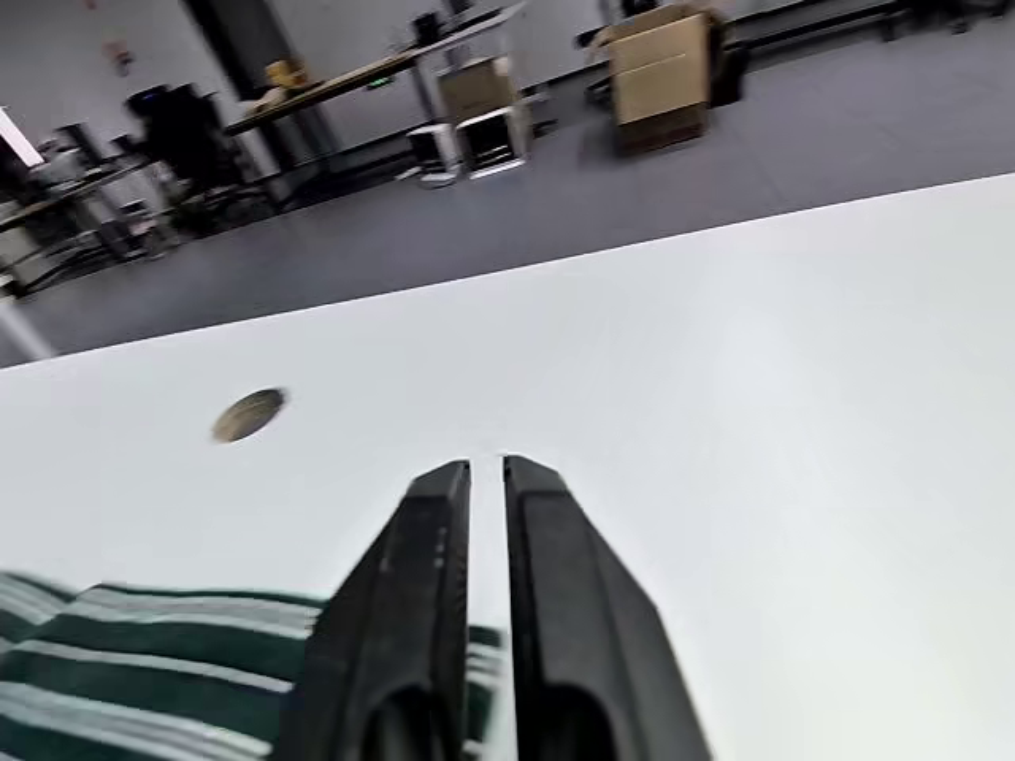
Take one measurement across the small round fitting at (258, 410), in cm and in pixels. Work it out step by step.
Actual size ≈ 5.3 cm
Edges: (212, 434), (285, 397)
Size in the image = √((285 - 212)² + (434 - 397)²) = 82 px
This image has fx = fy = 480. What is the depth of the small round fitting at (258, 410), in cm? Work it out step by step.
Depth = focal length × actual size / size in the image = 480 × 5.3 / 82 = 31.0 cm
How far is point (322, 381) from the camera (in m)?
0.328
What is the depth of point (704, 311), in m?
0.267
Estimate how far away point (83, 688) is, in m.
0.194
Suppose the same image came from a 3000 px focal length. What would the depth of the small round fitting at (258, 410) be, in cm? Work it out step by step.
Depth = focal length × actual size / size in the image = 3000 × 5.3 / 82 = 193.9 cm
